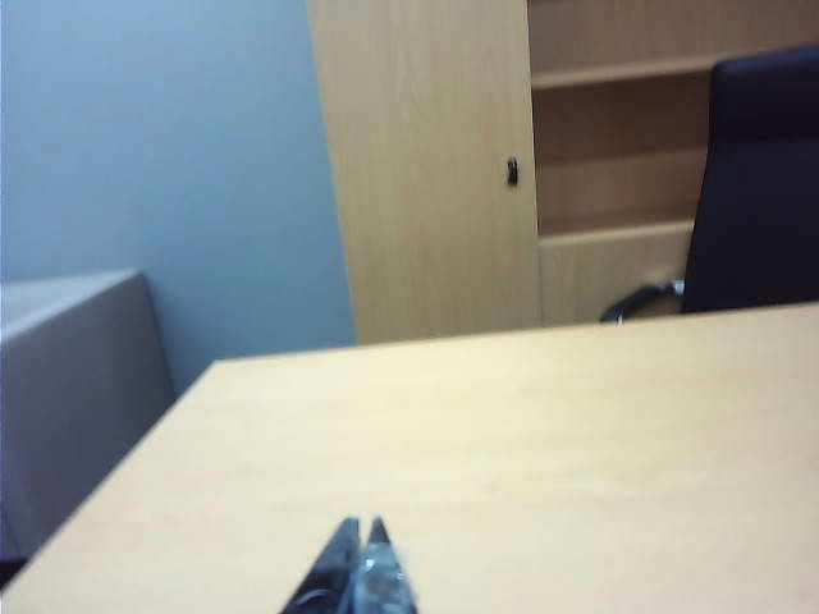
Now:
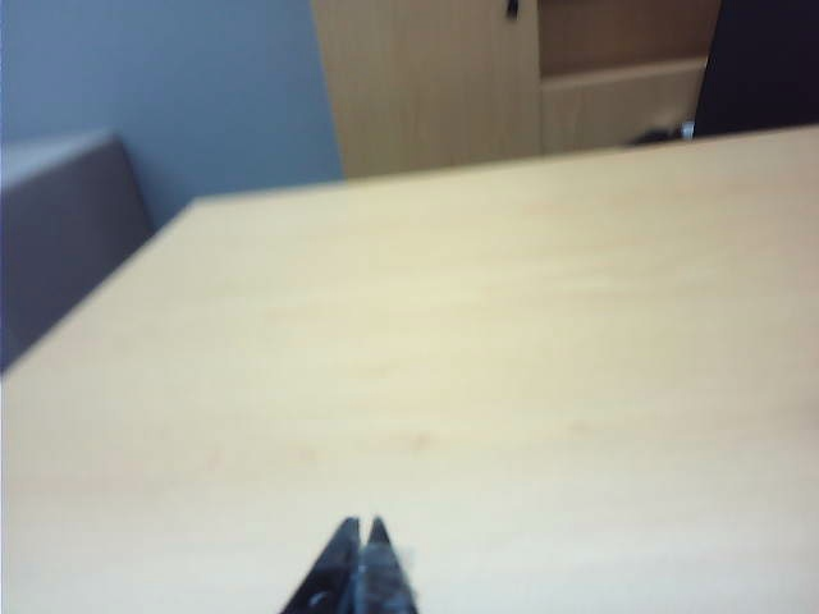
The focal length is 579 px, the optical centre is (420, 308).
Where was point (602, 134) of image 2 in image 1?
[598, 286]
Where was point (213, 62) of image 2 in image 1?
[237, 208]
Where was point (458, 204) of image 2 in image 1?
[463, 378]
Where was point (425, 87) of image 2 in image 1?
[433, 242]
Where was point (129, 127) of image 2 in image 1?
[154, 263]
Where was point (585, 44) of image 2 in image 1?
[580, 200]
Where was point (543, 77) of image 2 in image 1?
[541, 235]
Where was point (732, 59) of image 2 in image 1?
[716, 225]
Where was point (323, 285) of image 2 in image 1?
[334, 471]
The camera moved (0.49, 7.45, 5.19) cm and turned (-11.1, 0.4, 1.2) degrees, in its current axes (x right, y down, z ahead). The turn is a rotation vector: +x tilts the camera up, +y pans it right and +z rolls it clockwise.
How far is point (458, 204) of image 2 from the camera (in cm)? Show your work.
Match in image 1: (463, 378)
Lens distortion: small
Corrected for the turn = (463, 378) rotated by (11.1, -0.4, -1.2) degrees = (459, 265)
Parallax in y = 265 − 204 = 61 px
Pixels from centre = 265 − 308 = -43 px
Depth = (focal length × move down − pixels from centre × move ahead) / parallax = (579 × 7.45 − (-43) × 5.19) / 61 = (4313.55 − (-223.17)) / 61 = 4536.72 / 61 = 74.4 cm
